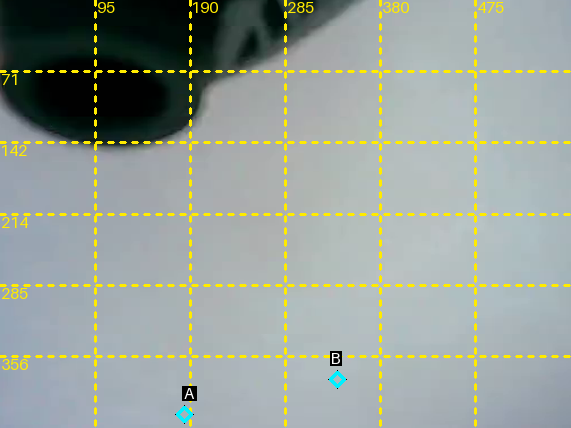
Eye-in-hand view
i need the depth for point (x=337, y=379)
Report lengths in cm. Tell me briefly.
The range from the camera to point (x=337, y=379) is 18.5 centimetres.
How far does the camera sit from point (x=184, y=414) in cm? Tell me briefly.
Relative to the camera, point (x=184, y=414) sits at a depth of 18.1 centimetres.
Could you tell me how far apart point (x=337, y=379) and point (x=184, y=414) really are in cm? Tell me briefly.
distance from point (x=337, y=379) to point (x=184, y=414) is roughly 5.5 centimetres
